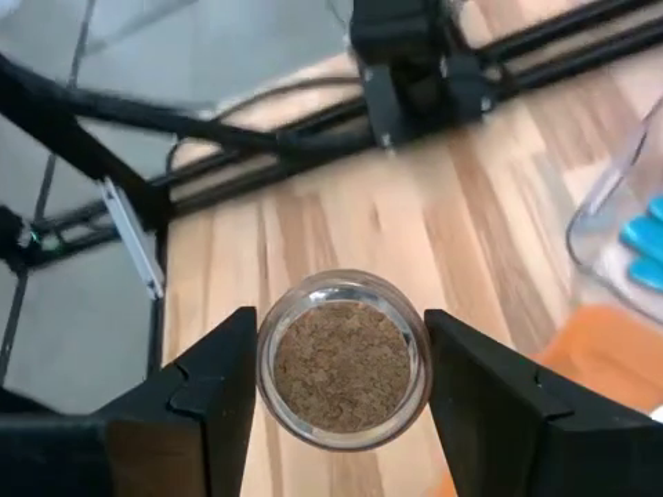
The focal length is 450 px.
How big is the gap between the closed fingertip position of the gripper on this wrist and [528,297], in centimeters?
33.3

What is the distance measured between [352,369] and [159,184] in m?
0.563

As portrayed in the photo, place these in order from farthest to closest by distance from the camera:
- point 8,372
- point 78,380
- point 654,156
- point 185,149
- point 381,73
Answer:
1. point 8,372
2. point 78,380
3. point 185,149
4. point 381,73
5. point 654,156

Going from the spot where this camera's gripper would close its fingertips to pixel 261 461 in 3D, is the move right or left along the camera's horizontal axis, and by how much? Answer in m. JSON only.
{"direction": "left", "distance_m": 0.067}

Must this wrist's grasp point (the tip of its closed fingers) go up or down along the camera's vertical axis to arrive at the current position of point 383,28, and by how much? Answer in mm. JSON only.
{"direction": "up", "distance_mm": 210}

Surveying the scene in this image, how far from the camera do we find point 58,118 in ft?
1.419

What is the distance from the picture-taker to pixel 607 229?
15.75 inches

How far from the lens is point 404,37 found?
15.62 inches

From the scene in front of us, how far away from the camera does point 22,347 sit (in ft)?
6.051

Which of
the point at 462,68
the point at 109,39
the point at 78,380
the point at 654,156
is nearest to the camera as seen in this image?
the point at 654,156

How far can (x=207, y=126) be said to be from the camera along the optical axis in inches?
18.94

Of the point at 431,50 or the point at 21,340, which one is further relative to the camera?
the point at 21,340

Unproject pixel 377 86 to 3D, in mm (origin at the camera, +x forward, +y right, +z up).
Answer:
(525, 52, 187)

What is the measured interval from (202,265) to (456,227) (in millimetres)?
296

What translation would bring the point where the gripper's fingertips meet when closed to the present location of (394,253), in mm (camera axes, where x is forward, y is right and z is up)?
(350, 60, 14)

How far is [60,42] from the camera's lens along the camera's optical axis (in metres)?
2.944

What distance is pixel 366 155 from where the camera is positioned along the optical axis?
52.6 centimetres

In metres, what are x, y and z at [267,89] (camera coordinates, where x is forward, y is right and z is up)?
(0.628, -0.091, 0.224)

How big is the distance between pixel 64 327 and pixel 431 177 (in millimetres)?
1850

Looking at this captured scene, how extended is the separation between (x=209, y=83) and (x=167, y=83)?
29.5 centimetres

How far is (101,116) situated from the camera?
436 millimetres

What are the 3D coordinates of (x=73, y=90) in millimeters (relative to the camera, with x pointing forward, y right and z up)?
(418, -250, 154)

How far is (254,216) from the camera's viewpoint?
21.47 inches

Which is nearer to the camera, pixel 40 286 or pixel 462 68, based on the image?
pixel 462 68

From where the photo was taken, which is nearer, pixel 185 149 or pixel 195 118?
pixel 195 118

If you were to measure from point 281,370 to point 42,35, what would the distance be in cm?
398.1

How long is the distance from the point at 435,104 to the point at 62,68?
10.187 ft
